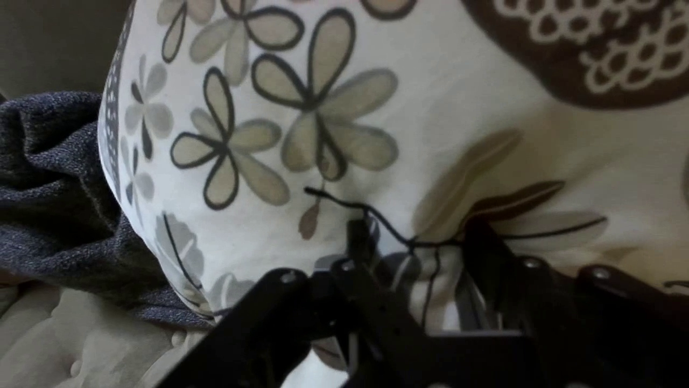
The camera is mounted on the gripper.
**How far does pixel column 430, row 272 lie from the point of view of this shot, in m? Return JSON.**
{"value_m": 0.148}

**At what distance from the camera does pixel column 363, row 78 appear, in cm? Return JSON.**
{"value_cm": 13.0}

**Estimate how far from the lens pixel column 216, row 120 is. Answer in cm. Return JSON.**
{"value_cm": 15.8}

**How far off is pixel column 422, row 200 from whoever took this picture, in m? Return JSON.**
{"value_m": 0.138}

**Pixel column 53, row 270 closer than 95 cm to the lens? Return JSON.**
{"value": true}

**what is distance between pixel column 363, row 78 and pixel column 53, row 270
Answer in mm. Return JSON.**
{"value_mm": 418}

